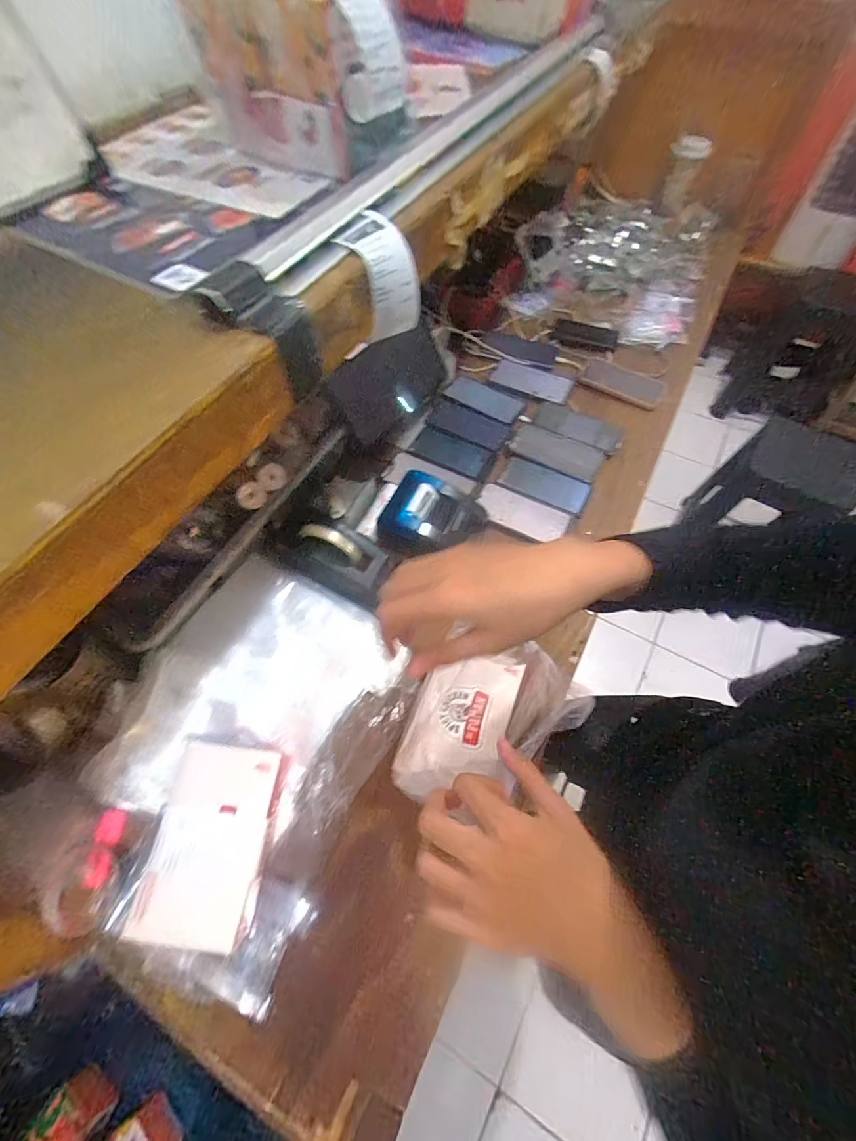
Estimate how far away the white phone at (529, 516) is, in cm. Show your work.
Opposite edges: (479, 497), (565, 533)
True size parallel to the image plane: about 16.4 cm
Size in the image = sqrt((565 - 479)^2 + (533 - 497)^2) = 93 px
Focal length: about 420 px
Depth = focal length * true size / size in the image = 420 * 16.4 / 93 = 74.1 cm
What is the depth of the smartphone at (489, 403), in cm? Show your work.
Opposite edges: (449, 385), (521, 414)
True size parallel to the image plane: about 16.0 cm
Size in the image = sqrt((521 - 449)^2 + (414 - 385)^2) = 78 px
Depth = focal length * true size / size in the image = 420 * 16.0 / 78 = 86.2 cm
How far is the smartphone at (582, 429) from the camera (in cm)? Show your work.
Opposite edges: (536, 408), (620, 446)
True size parallel to the image plane: about 18.5 cm
Size in the image = sqrt((620 - 536)^2 + (446 - 408)^2) = 92 px
Depth = focal length * true size / size in the image = 420 * 18.5 / 92 = 84.5 cm
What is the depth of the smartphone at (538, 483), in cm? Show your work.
Opposite edges: (504, 469), (586, 503)
True size parallel to the image plane: about 16.3 cm
Size in the image = sqrt((586 - 504)^2 + (503 - 469)^2) = 89 px
Depth = focal length * true size / size in the image = 420 * 16.3 / 89 = 76.9 cm
